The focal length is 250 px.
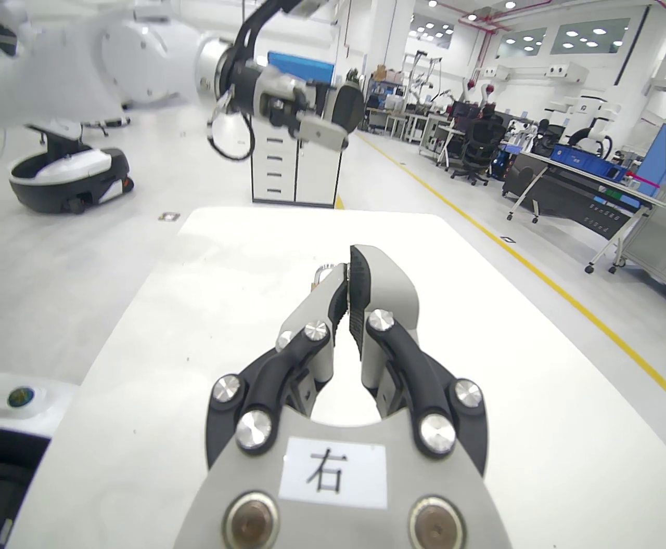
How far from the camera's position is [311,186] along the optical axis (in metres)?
2.213

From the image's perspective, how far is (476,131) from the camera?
3.767 metres

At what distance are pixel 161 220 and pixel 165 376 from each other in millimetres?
1961

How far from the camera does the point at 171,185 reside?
2.323 metres

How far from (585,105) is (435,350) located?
4506mm

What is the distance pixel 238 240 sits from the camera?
0.457 m

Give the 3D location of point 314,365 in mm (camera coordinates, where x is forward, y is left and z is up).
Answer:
(84, 8, -36)

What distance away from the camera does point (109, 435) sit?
0.607 ft

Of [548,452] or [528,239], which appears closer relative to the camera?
[548,452]

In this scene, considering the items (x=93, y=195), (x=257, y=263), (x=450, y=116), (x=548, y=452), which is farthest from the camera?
(x=450, y=116)

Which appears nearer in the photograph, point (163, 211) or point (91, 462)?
point (91, 462)

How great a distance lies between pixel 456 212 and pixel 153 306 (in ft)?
9.911

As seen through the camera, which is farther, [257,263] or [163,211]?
[163,211]

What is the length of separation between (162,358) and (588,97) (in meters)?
4.814

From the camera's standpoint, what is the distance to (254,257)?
0.421m

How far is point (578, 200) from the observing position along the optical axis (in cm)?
236.3

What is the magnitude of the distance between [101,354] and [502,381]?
44.6cm

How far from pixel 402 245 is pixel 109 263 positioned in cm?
167.3

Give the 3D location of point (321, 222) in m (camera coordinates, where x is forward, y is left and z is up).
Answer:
(0.553, 0.034, 0.080)

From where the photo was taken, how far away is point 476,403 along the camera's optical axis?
2.61 inches

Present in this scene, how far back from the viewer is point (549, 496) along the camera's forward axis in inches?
7.12

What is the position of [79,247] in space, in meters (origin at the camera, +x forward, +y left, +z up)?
(1.404, 1.604, 0.066)

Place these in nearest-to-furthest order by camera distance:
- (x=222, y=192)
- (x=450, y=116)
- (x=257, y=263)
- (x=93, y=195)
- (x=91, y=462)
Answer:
(x=91, y=462)
(x=257, y=263)
(x=93, y=195)
(x=222, y=192)
(x=450, y=116)
